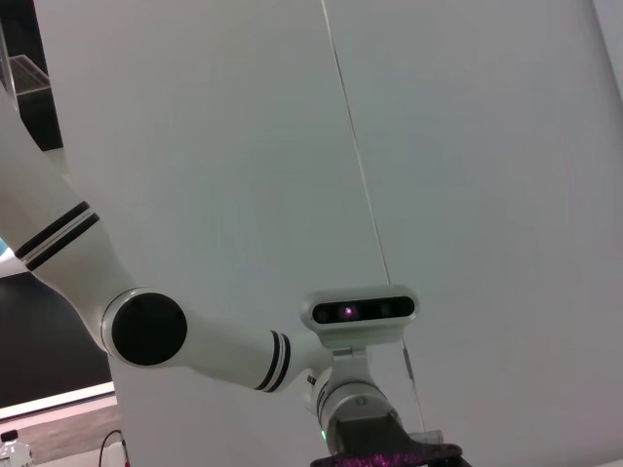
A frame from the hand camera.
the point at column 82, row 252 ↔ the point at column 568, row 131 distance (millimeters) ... 676
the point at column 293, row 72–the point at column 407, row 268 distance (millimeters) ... 308
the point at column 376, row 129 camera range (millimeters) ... 811
